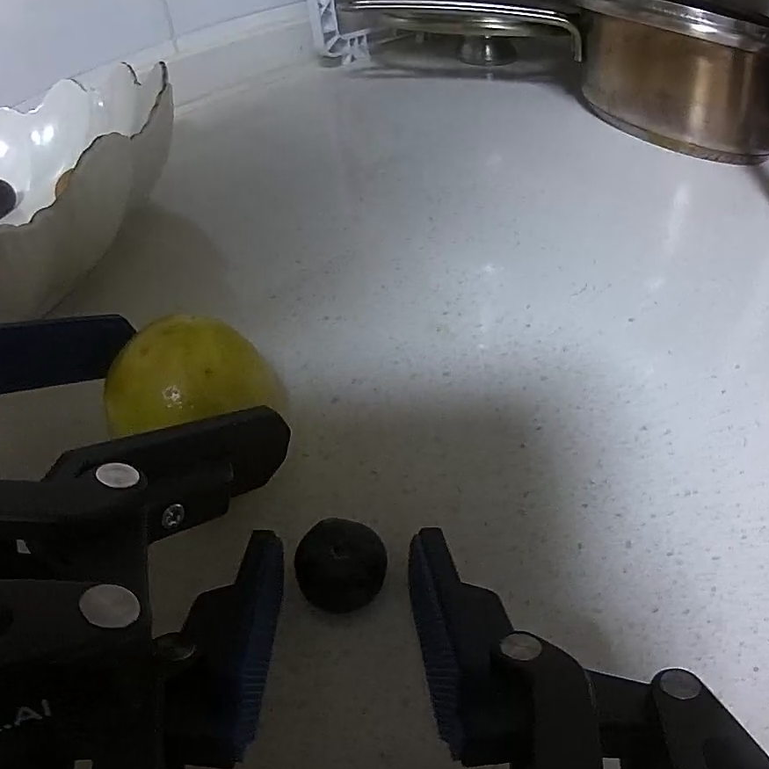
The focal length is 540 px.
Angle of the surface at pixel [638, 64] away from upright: 9 degrees
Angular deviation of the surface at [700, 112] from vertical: 2 degrees
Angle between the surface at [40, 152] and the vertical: 43 degrees
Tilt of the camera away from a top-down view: 42 degrees
